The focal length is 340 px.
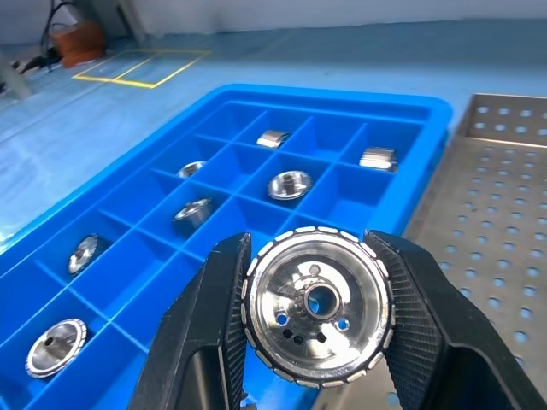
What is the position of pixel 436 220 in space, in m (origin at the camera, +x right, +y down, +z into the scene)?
(0.121, 0.012, 0.245)

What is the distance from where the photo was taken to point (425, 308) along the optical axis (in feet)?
0.211

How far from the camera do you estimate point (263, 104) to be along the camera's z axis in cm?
32.6

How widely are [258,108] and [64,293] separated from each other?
0.733 feet

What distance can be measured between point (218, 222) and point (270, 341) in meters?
0.164

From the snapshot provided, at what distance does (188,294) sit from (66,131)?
60.2cm

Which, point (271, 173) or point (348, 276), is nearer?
point (348, 276)

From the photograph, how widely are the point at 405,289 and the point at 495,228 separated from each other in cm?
20.1

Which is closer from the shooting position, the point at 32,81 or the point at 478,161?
the point at 478,161

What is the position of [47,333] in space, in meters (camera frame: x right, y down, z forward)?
(-0.136, 0.079, 0.206)

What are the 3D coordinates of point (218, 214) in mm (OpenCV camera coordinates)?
(-35, 7, 236)

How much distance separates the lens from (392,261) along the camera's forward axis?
0.266 ft

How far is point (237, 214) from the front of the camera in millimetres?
250

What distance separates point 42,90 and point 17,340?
0.764 m

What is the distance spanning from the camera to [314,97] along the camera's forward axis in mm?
290

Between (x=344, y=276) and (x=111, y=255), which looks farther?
(x=111, y=255)

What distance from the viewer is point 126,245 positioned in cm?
24.1

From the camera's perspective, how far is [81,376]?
180mm

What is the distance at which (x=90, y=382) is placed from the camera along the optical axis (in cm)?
18.3

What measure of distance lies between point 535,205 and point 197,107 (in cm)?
29.1

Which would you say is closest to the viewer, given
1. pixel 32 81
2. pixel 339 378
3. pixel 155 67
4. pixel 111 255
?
pixel 339 378

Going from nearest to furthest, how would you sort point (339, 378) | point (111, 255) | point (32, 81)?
point (339, 378) < point (111, 255) < point (32, 81)

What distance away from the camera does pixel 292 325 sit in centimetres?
7.9
